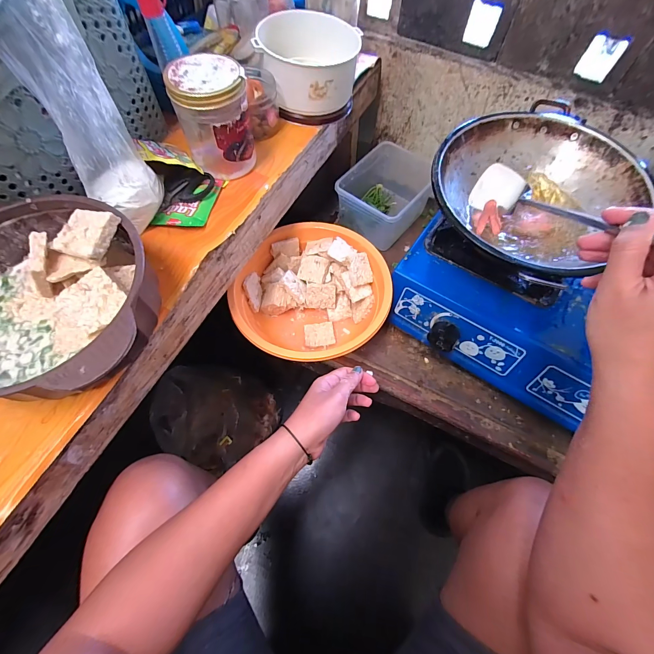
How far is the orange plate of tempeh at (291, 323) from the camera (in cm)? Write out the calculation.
Opposite edges: (227, 292), (392, 292)
Real size ≈ 29.6 cm
Apparent size = 392 − 227 = 165 px
Focal length ≈ 310 px
Distance from the camera = focal length × real size / apparent size = 310 × 29.6 / 165 = 55.6 cm
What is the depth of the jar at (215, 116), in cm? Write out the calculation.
Opposite edges: (198, 53), (229, 180)
Real size ≈ 16.8 cm
Apparent size = √((229 − 198)² + (180 − 53)²) = 131 px
Distance from the camera = focal length × real size / apparent size = 310 × 16.8 / 131 = 39.8 cm
